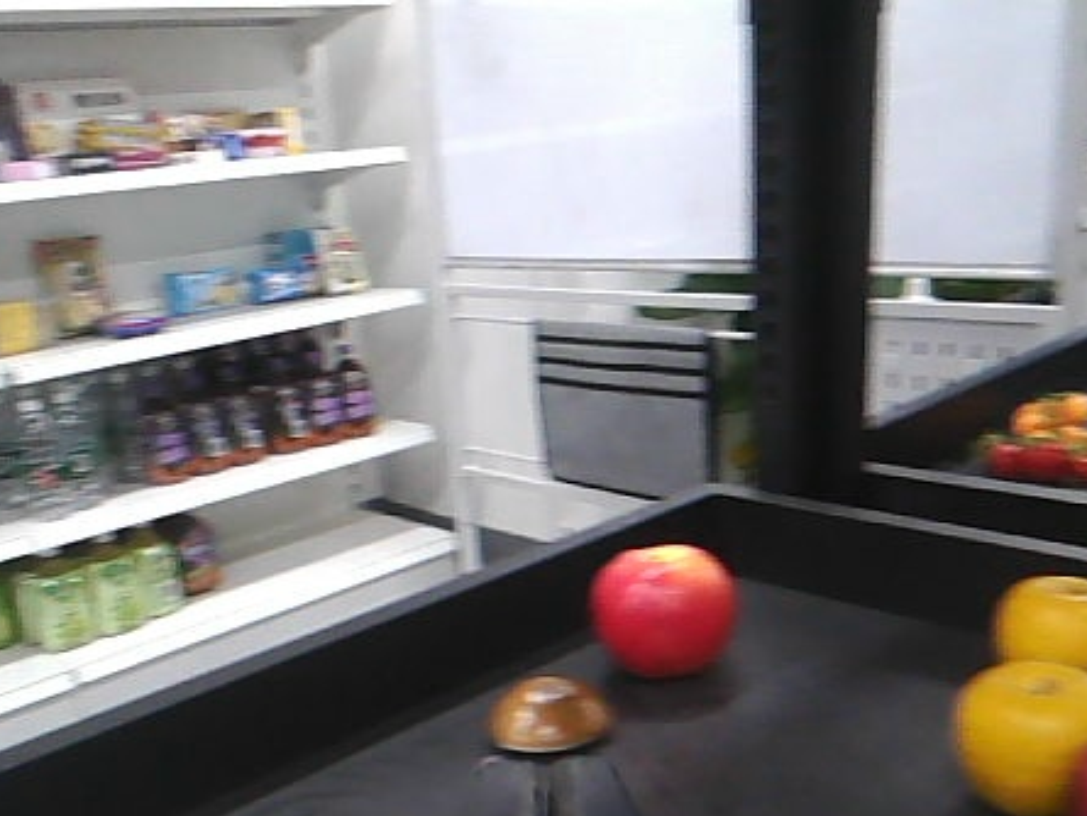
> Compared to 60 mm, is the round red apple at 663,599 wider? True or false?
True
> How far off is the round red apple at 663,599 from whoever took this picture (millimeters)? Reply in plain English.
804 mm or so.
